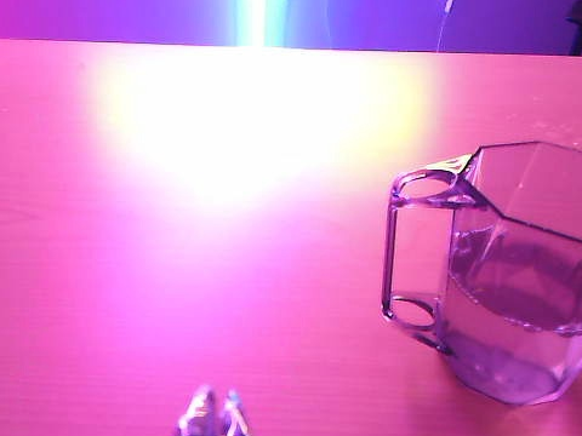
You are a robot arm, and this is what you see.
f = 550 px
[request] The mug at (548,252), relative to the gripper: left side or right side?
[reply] right
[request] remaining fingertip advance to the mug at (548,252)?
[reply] 107 mm
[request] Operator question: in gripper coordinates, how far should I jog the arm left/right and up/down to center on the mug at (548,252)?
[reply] right by 112 mm, then down by 41 mm
